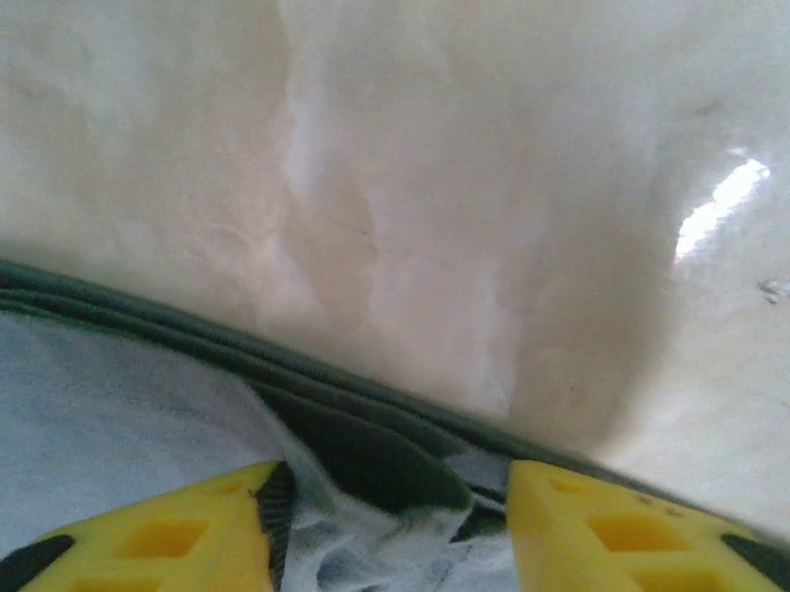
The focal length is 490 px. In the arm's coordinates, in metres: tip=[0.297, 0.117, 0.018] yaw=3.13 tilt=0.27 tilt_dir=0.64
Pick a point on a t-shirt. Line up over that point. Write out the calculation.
T-shirt: at (124, 407)
Spot straight below the gripper: (398, 484)
Gap right in the image ≈ -0.055 m
Gap up in the image ≈ 0.009 m
Image right, in the arm's axes = (cos(yaw), sin(yaw)) = (cos(3.13), sin(3.13)) = (-1.000, 0.012)
Image up, in the arm's axes = (-sin(yaw), cos(yaw)) = (-0.012, -1.000)
Move = gap right * image right + gap up * image up = -0.055 * (-1.000, 0.012) + 0.009 * (-0.012, -1.000) = (0.055, -0.010) m
Target = tip + move = (0.297, 0.117) + (0.055, -0.010) = (0.352, 0.107) m
Length of the move = sqrt(0.055^2 + (-0.010)^2) = 0.056 m
Lined up to begin with (within 0.02 m)? 0.056 >= 0.02, so no
